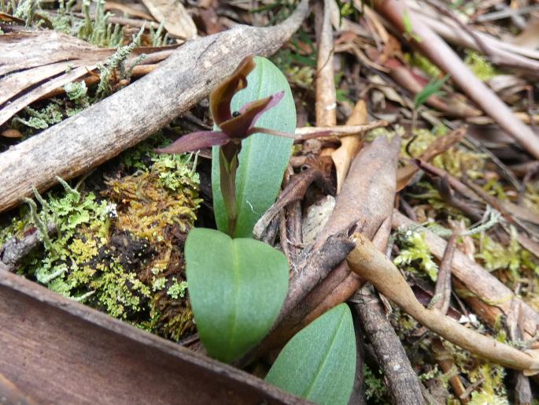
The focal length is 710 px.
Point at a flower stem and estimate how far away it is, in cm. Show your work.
Location: (229, 182)
Endpoints: (228, 143), (230, 236)
Apparent size = √((230 - 228)² + (236 - 143)²) = 93 px
Physical size ≈ 2.8 cm
Depth = focal length · physical size / apparent size = 710 · 2.8 / 93 = 21.4 cm
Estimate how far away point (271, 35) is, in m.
0.274
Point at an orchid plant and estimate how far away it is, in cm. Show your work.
Location: (219, 257)
Endpoints: (228, 361), (245, 58)
Apparent size = √((245 - 228)² + (361 - 58)²) = 303 px
Physical size ≈ 7.8 cm
Depth = focal length · physical size / apparent size = 710 · 7.8 / 303 = 18.3 cm
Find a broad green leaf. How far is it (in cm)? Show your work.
Location: (257, 151)
Endpoints: (238, 236), (276, 66)
Apparent size = √((276 - 238)² + (236 - 66)²) = 174 px
Physical size ≈ 5.7 cm
Depth = focal length · physical size / apparent size = 710 · 5.7 / 174 = 23.3 cm
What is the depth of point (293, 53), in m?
0.326
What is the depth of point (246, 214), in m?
0.231
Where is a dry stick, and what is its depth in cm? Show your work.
Location: (371, 221)
Endpoints: (281, 343), (396, 138)
Apparent size = √((396 - 281)² + (343 - 138)²) = 235 px
Physical size ≈ 7.9 cm
Depth = focal length · physical size / apparent size = 710 · 7.9 / 235 = 23.9 cm
